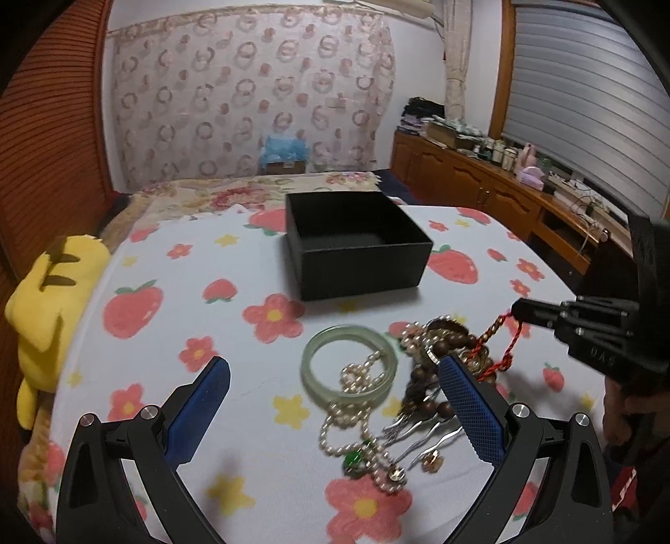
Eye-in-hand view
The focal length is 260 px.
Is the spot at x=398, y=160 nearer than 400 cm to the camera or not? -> Yes
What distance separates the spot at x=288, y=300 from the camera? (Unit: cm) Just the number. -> 24.1
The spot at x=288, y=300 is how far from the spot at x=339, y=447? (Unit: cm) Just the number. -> 14.1
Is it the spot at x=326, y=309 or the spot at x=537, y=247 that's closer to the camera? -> spot at x=326, y=309
